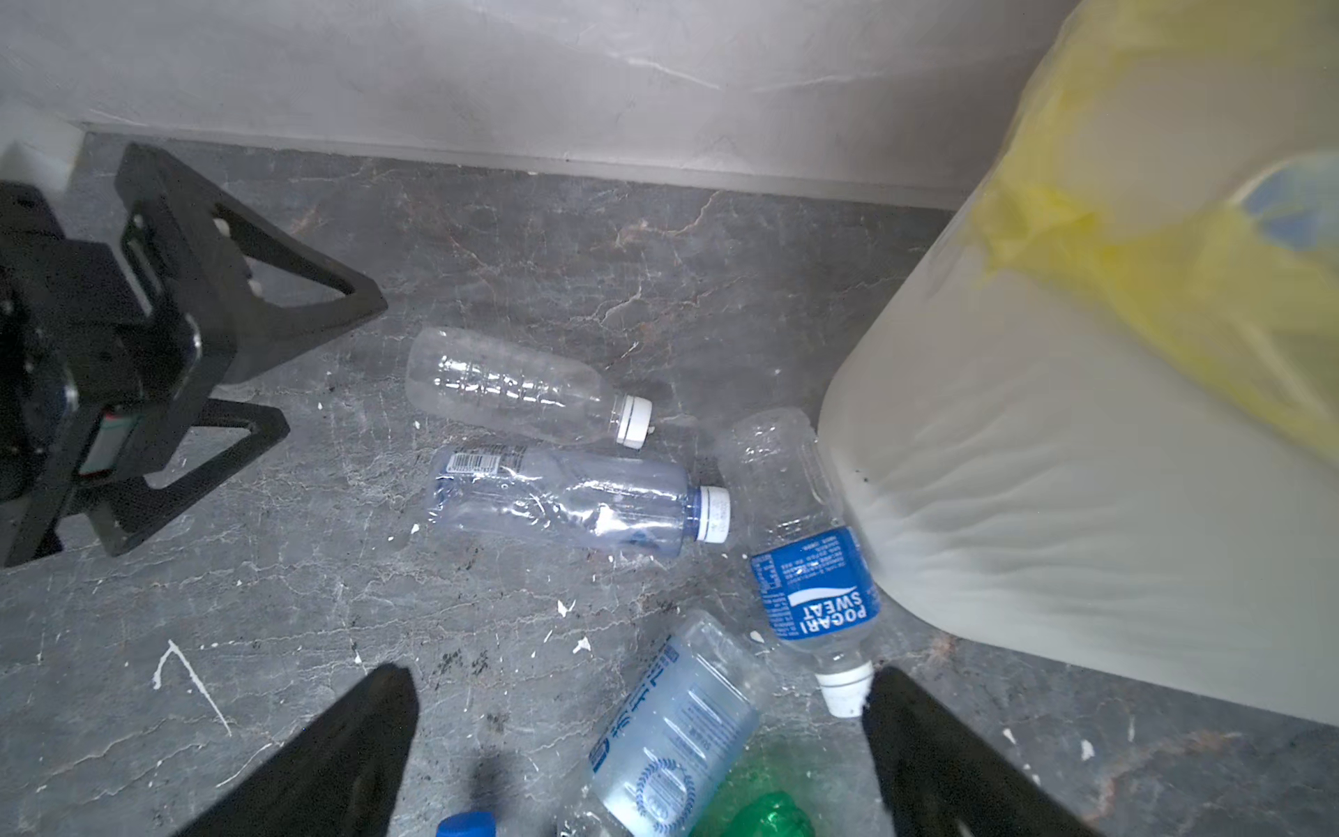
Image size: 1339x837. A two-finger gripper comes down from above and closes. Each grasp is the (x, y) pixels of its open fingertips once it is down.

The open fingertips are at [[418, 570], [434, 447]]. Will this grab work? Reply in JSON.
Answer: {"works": false, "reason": "slips"}

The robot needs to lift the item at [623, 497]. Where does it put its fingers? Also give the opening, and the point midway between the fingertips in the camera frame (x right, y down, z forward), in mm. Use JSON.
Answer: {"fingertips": [[555, 564], [574, 441]], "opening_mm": 75, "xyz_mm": [-48, 48, 302]}

